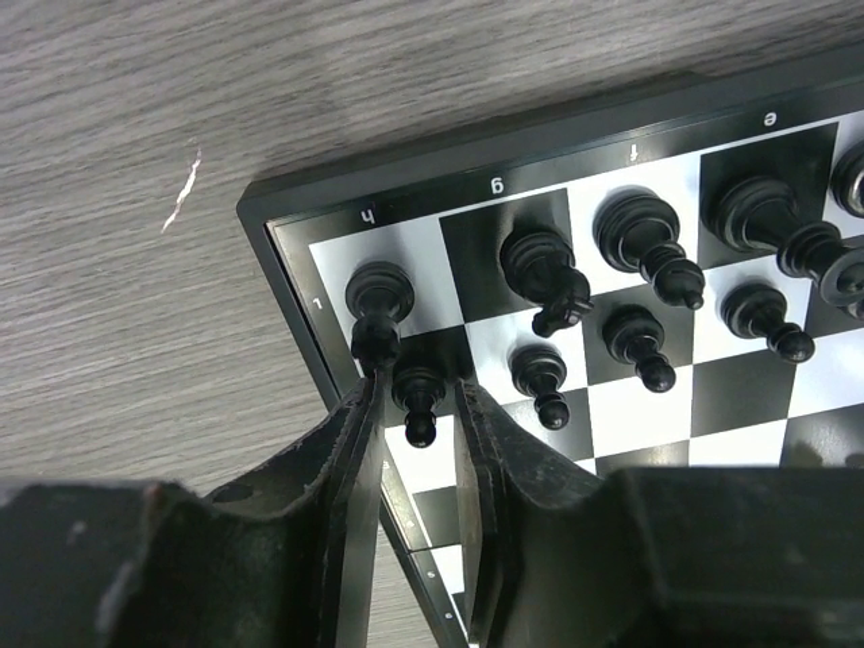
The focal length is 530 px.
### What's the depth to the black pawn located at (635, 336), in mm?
roughly 140 mm

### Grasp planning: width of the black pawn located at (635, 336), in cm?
roughly 1.3 cm

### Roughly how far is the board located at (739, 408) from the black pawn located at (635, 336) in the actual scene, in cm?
roughly 5.6 cm

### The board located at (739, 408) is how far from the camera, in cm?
roughly 16.7 cm

